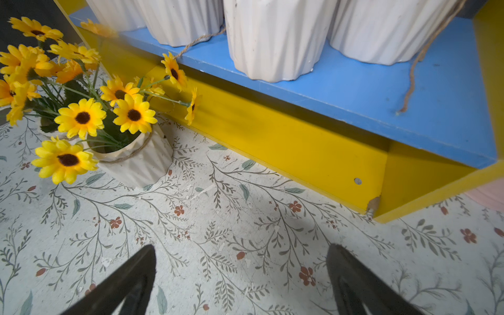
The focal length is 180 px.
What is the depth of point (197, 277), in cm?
21.3
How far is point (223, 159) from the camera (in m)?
0.296
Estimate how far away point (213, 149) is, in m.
0.308
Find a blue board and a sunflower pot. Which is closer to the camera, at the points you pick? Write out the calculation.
Blue board: pixel (352, 91), depth ≈ 15.7 cm
Sunflower pot: pixel (277, 31), depth ≈ 13.0 cm
Comparison: 13.0 < 15.7
Answer: sunflower pot
